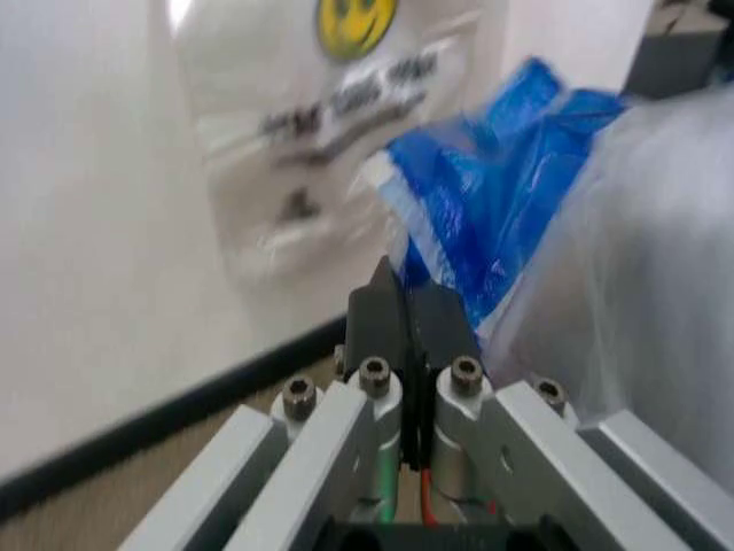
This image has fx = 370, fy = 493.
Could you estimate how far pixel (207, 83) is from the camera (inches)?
Approximately 11.1 inches.
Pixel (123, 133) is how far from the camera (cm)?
Approximately 31.8 centimetres.
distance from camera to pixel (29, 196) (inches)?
Approximately 12.1 inches.
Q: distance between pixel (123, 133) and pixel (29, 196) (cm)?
Approximately 8.4 centimetres.
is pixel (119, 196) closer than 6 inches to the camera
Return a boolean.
False
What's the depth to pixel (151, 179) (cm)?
Approximately 34.6 centimetres.
